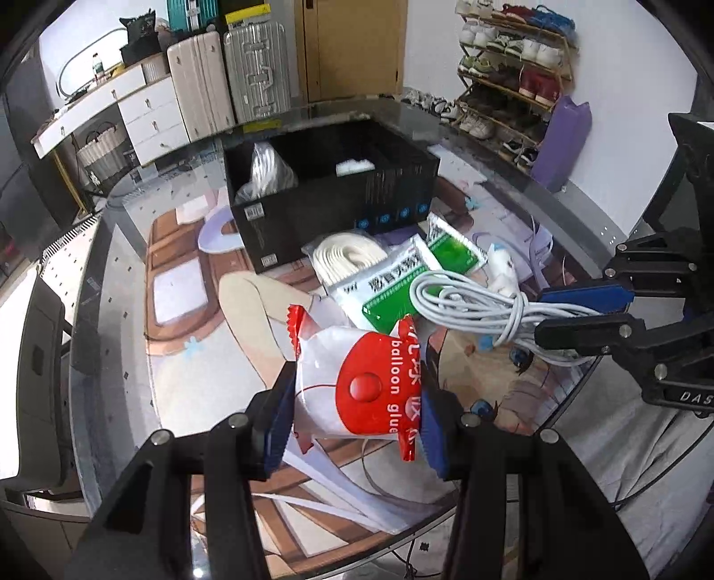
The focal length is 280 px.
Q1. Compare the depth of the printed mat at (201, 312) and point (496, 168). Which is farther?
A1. point (496, 168)

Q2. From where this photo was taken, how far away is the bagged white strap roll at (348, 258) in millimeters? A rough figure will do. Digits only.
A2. 215

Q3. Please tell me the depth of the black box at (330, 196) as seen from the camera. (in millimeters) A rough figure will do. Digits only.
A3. 194

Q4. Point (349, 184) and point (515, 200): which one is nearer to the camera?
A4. point (349, 184)

